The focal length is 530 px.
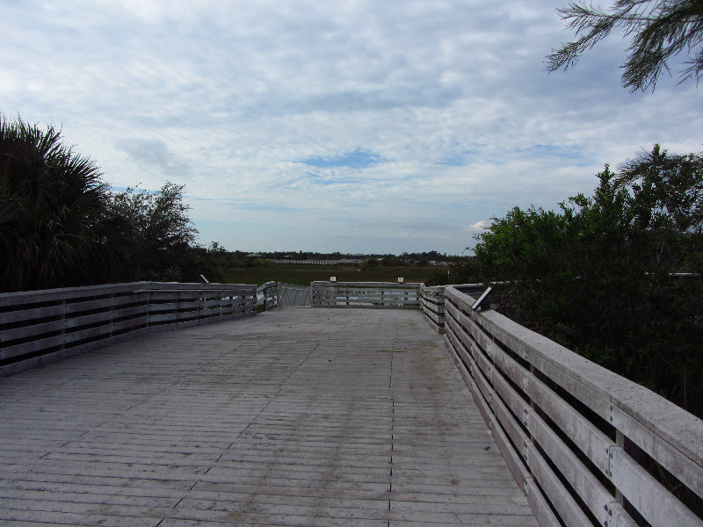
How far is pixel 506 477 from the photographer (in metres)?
3.59

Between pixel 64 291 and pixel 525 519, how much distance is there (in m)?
6.32

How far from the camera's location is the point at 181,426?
459 centimetres

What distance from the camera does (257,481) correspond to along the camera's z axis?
3508mm

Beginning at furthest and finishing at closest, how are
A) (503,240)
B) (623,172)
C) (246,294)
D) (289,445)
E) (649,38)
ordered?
(246,294)
(503,240)
(623,172)
(649,38)
(289,445)

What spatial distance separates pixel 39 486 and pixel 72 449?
63 centimetres

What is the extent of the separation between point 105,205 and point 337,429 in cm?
611

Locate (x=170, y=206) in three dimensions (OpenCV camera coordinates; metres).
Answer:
(-6.19, -1.94, 18.30)

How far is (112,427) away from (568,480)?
367 cm

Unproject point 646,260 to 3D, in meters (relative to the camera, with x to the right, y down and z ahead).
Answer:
(3.47, -0.04, 6.29)

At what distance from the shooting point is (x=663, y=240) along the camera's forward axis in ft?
20.8

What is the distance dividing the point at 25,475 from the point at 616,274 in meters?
5.79

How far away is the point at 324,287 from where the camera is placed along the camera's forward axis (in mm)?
23719

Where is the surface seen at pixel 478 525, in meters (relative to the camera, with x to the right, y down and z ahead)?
(0.70, 1.45, 2.96)

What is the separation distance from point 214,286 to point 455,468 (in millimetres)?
10164

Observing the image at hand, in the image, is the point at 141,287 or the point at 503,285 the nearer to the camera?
the point at 503,285

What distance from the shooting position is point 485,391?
4797 millimetres

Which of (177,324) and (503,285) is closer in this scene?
(503,285)

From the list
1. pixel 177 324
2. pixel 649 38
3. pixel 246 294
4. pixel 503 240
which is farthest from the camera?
pixel 246 294

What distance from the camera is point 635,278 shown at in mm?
5832

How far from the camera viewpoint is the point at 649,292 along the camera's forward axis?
19.0 feet

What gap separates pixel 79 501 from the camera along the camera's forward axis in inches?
126

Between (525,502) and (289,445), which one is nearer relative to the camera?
(525,502)
